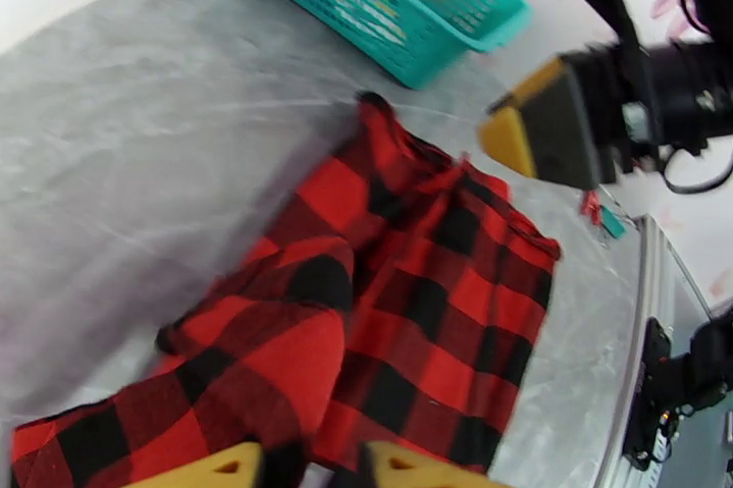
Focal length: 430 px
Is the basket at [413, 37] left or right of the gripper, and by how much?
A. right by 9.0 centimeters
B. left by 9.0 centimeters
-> A. right by 9.0 centimeters
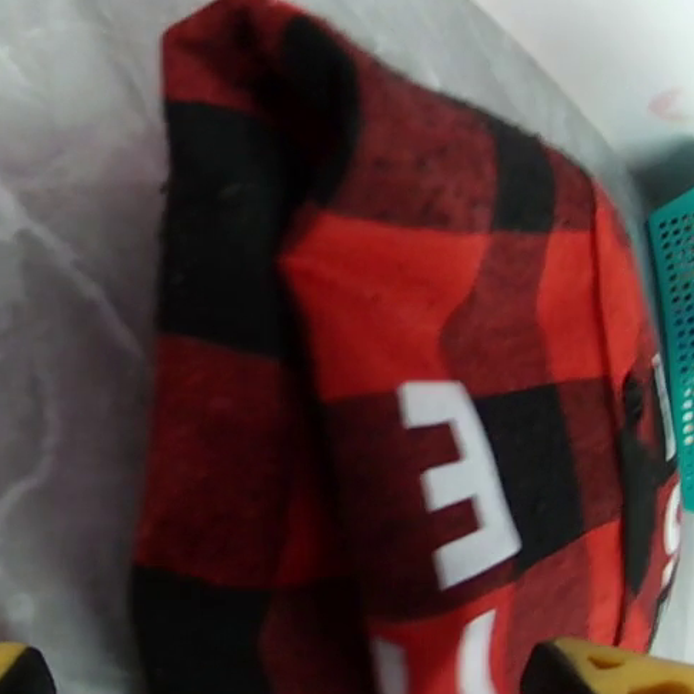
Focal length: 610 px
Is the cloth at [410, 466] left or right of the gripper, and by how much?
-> Right by 1.8 centimeters
